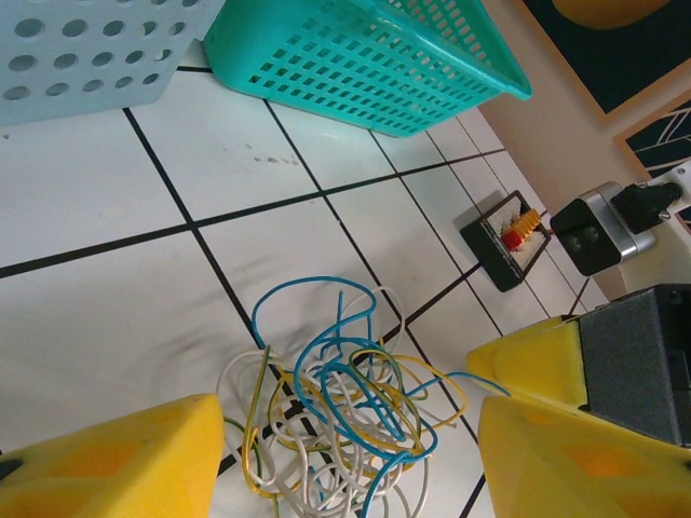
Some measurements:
The distance from the camera to the spot at (485,218) comes out to 38.3 centimeters.
The spot at (366,299) and the spot at (485,218) are 17.8 centimeters apart.
The range from the camera to the spot at (674,150) is 52.8 centimeters.
